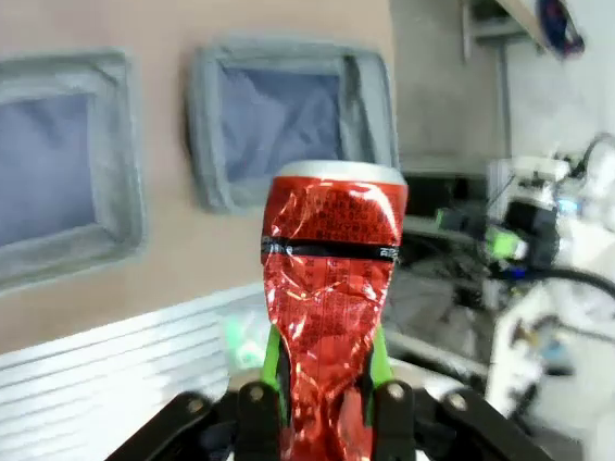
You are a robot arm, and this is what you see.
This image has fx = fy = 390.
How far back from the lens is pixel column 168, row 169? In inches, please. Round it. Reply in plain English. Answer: I'd estimate 18 inches.
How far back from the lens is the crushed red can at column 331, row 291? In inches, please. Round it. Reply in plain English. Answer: I'd estimate 5 inches.
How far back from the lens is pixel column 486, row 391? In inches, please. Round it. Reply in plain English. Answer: I'd estimate 58 inches.
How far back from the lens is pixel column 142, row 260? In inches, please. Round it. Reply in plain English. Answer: I'd estimate 18 inches.
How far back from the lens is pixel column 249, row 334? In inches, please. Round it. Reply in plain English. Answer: I'd estimate 28 inches.
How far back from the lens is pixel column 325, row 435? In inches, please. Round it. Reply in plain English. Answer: I'd estimate 5 inches.
